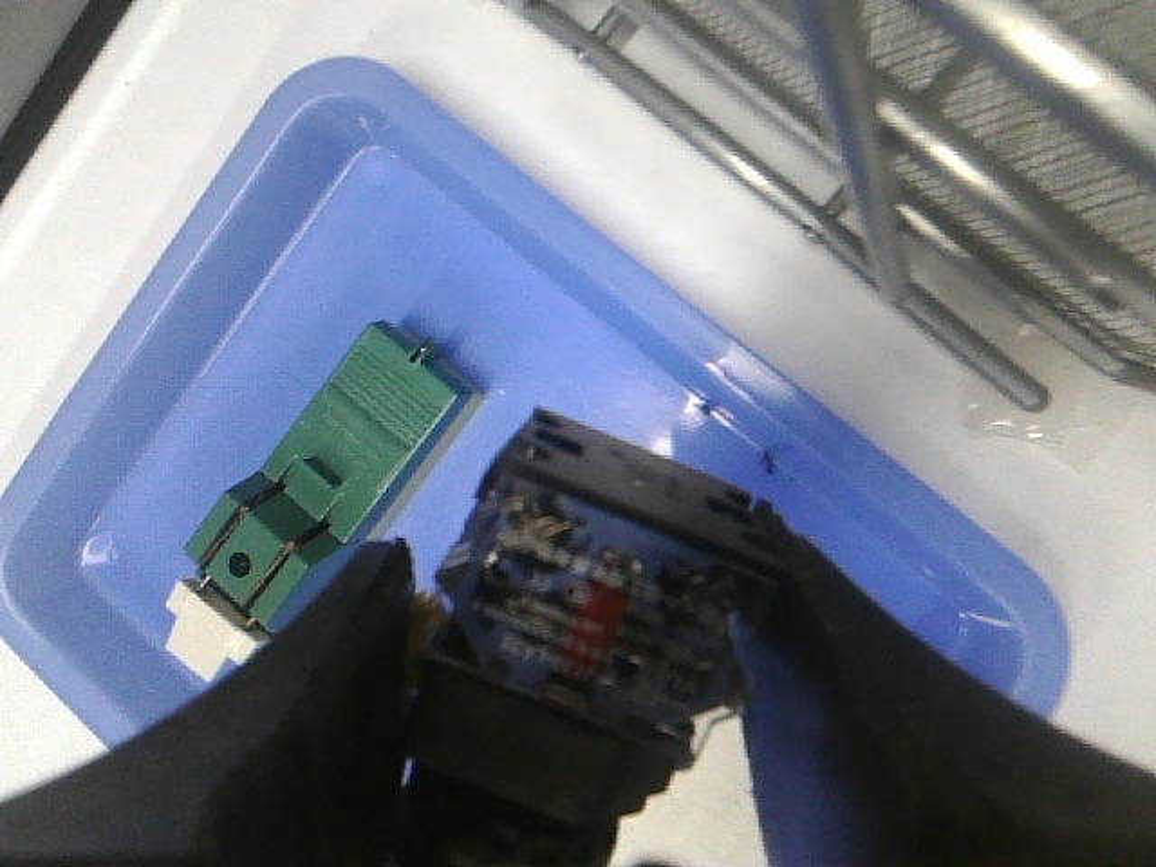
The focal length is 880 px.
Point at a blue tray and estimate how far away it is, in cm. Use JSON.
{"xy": [358, 208], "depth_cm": 34.0}
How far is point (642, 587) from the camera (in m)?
0.105
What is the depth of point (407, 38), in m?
0.338
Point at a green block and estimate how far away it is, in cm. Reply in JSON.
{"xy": [374, 419], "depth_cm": 31.0}
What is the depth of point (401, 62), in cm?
33.9
